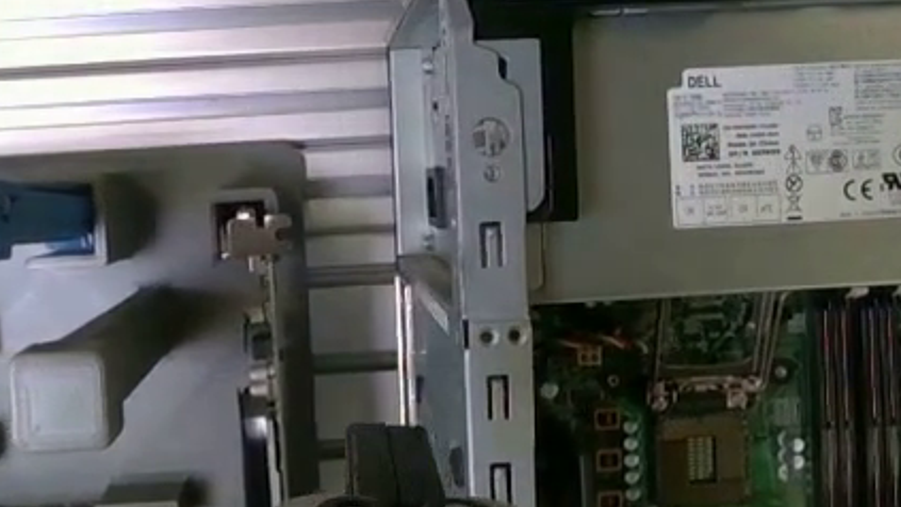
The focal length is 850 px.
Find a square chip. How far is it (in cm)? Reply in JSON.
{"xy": [701, 450], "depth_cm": 36.8}
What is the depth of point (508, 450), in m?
0.21
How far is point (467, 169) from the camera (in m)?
0.21
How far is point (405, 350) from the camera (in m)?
0.38
